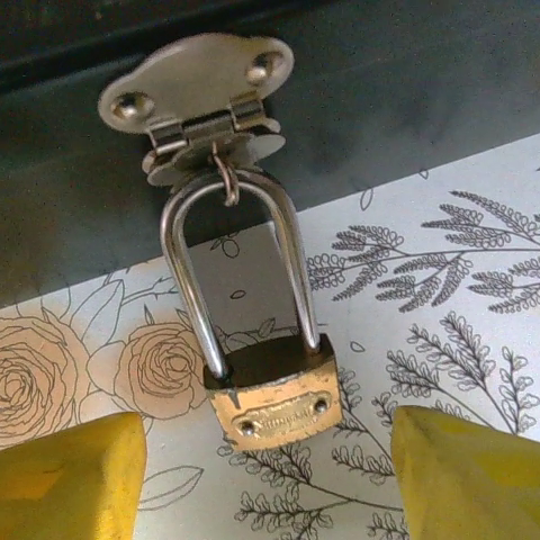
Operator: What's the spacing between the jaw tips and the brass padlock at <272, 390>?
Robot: Close to 0.008 metres.
